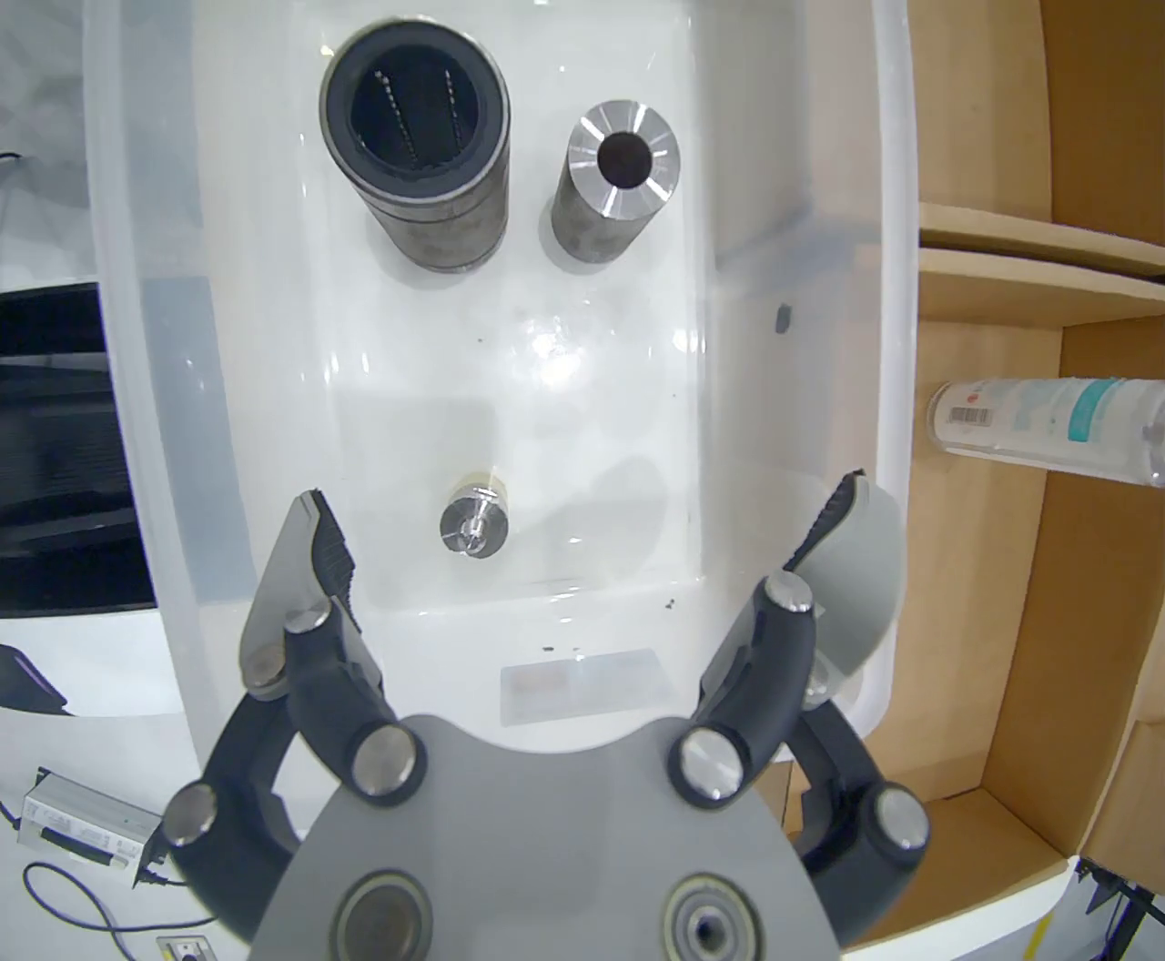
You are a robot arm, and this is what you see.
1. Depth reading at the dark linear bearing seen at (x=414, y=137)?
153 mm
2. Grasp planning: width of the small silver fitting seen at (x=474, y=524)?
23 mm
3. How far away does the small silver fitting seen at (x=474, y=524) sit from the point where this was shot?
152 mm
